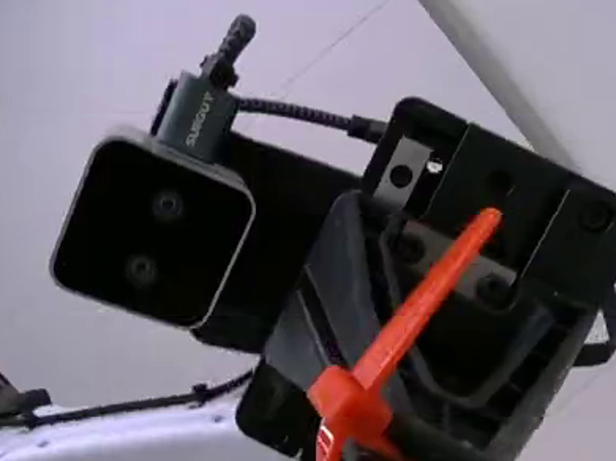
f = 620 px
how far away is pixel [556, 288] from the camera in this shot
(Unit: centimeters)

14.3 centimetres, roughly.

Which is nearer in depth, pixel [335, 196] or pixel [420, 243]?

pixel [420, 243]

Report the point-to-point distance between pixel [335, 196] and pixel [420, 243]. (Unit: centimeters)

Roughly 4.2 centimetres in a straight line.

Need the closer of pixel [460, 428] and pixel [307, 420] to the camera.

That would be pixel [460, 428].

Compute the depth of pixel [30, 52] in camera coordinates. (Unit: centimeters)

It's 85.3 centimetres away.

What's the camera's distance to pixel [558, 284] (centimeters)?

14.4 centimetres.

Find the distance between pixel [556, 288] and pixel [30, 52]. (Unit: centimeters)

Estimated: 86.5 centimetres.

